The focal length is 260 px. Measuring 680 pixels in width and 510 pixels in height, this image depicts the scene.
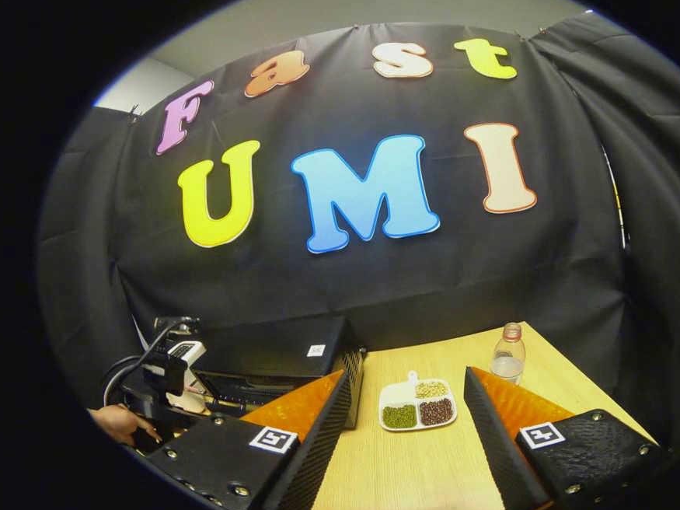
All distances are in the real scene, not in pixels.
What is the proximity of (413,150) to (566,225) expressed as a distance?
51.0 cm

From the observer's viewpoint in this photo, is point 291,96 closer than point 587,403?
No

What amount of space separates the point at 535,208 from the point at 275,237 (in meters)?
0.725

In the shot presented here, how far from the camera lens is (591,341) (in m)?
0.460

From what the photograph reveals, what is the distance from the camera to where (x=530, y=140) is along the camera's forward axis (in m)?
0.490

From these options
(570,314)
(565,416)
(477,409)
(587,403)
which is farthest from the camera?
(570,314)

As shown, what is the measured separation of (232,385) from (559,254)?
3.066 ft

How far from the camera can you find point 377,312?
2.171 feet

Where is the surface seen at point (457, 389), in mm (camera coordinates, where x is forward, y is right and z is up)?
(429, 241, -341)

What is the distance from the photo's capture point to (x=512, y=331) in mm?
292

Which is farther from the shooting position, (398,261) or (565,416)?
(398,261)

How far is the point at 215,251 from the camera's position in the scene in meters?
0.668

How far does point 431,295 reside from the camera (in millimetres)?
630

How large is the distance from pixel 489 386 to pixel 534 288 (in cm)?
68.0

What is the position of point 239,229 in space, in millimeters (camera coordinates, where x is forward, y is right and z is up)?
(655, -284, 81)

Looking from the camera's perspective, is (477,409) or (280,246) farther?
(280,246)

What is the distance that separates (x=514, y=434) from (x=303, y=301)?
0.654 meters

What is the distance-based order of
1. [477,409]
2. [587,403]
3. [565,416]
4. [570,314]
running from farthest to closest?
[570,314], [587,403], [477,409], [565,416]

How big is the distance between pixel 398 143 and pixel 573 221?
0.572 m

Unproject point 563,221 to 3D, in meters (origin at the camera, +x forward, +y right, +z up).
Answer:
(0.497, 0.630, 0.127)

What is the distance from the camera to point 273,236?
0.656 m

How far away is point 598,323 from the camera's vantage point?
0.449 meters

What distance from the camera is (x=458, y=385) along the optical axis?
0.439 m
